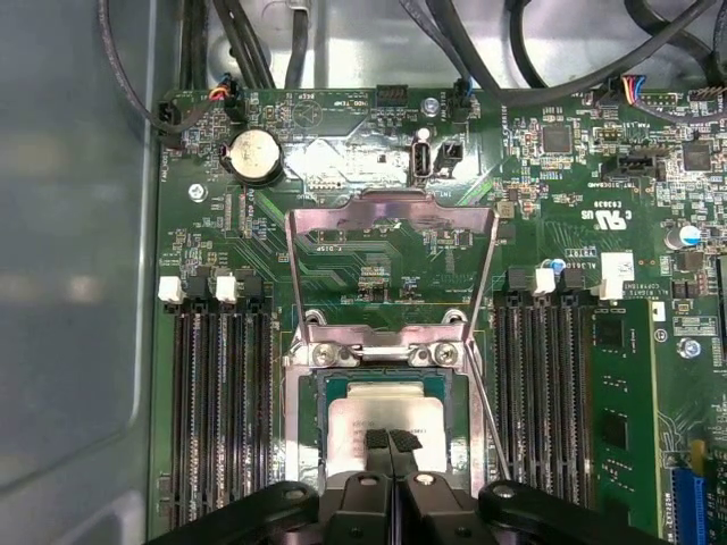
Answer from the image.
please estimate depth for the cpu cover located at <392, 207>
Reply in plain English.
It's roughly 12.4 cm from the lens.
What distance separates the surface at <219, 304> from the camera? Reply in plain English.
Maybe 17.1 cm.
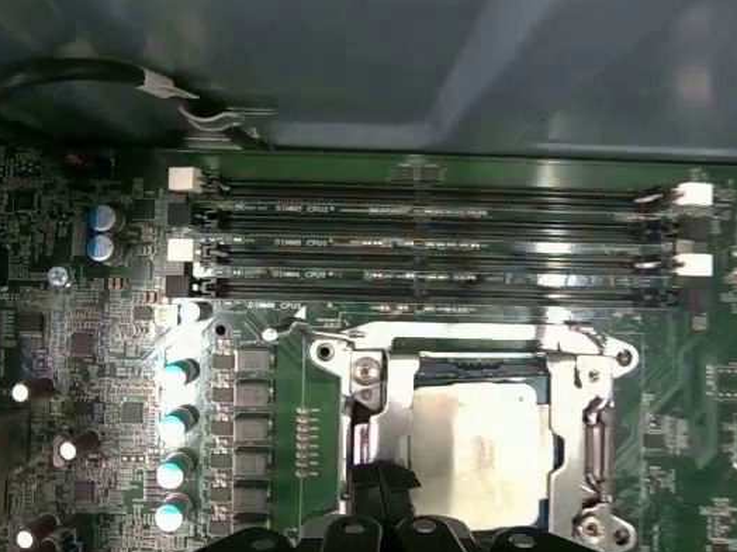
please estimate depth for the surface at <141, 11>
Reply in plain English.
It's roughly 9.8 cm from the lens.
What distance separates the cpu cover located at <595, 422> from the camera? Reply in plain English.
Maybe 17.3 cm.
